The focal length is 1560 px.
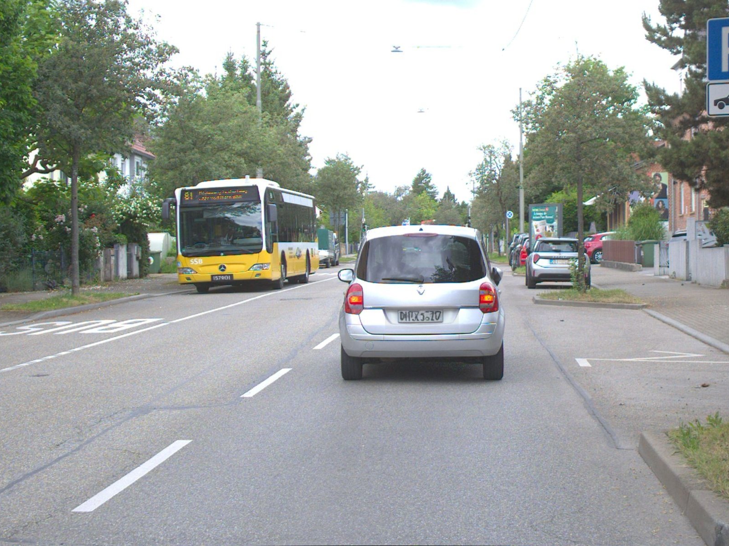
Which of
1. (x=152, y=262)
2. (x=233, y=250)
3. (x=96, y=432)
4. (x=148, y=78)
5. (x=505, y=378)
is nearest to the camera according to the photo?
(x=96, y=432)

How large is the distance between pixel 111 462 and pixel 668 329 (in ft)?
48.4

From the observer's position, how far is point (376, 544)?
7.64m

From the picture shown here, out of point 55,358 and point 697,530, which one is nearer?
point 697,530

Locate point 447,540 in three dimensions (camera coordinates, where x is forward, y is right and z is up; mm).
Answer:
(7736, 413, -1319)

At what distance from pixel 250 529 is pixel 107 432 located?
428 cm

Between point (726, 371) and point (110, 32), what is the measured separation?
21.3m

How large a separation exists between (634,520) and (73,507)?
310cm

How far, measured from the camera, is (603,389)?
48.0 ft

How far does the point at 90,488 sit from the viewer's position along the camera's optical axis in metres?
9.36

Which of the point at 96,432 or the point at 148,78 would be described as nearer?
the point at 96,432

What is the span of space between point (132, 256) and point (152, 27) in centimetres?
1662

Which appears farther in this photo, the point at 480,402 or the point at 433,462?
the point at 480,402

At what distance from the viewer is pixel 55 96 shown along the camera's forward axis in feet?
110

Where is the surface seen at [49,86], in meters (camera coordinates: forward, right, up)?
(35.77, -7.21, 4.25)

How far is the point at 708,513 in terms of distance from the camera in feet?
26.3

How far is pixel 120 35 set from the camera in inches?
1411

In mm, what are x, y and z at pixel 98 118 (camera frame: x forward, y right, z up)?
(35855, -6094, 3524)

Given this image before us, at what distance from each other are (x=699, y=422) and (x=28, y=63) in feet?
71.2

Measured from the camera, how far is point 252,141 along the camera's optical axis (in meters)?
49.8

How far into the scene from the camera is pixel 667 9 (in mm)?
43126

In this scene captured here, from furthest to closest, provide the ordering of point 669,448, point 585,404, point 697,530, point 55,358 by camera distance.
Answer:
1. point 55,358
2. point 585,404
3. point 669,448
4. point 697,530

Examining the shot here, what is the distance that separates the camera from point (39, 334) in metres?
23.8
